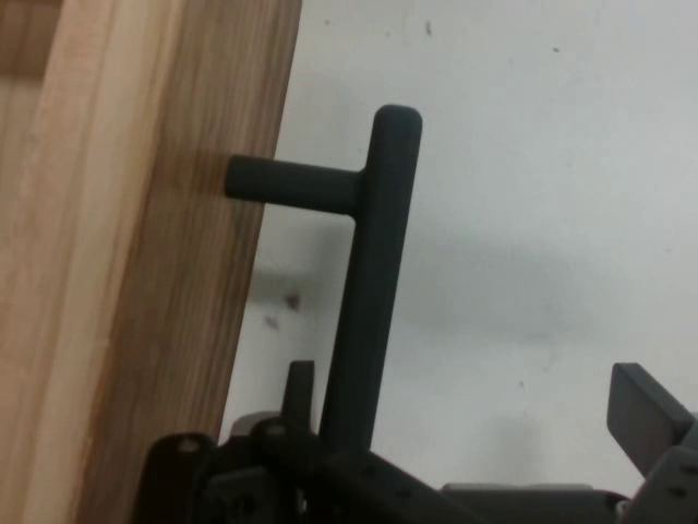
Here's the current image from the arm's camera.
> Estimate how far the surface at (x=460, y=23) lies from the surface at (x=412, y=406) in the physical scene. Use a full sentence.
The segment joining the surface at (x=412, y=406) and the surface at (x=460, y=23) has a length of 158 millimeters.
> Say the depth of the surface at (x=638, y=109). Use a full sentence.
Relative to the camera, the surface at (x=638, y=109) sits at a depth of 263 millimeters.
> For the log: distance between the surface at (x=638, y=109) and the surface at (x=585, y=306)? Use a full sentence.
In the real scene, the surface at (x=638, y=109) and the surface at (x=585, y=306) are separated by 81 millimeters, point to point.
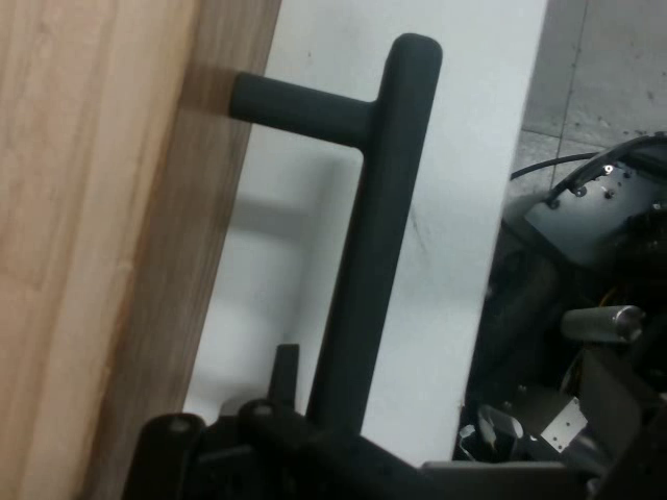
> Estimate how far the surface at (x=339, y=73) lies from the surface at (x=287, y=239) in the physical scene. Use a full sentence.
The segment joining the surface at (x=287, y=239) and the surface at (x=339, y=73) has a length of 70 millimeters.
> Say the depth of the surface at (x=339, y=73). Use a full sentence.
Relative to the camera, the surface at (x=339, y=73) sits at a depth of 254 millimeters.
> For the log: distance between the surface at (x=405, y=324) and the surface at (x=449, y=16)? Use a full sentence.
In the real scene, the surface at (x=405, y=324) and the surface at (x=449, y=16) are separated by 126 millimeters, point to point.
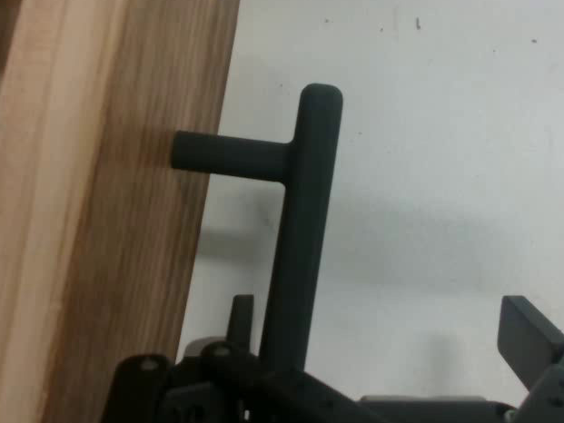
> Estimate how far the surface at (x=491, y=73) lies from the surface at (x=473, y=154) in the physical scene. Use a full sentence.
The segment joining the surface at (x=473, y=154) and the surface at (x=491, y=73) has a length of 39 millimeters.
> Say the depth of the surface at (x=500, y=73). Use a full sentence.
Relative to the camera, the surface at (x=500, y=73) sits at a depth of 252 millimeters.
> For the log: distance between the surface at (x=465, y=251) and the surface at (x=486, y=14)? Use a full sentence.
In the real scene, the surface at (x=465, y=251) and the surface at (x=486, y=14) are separated by 112 millimeters, point to point.
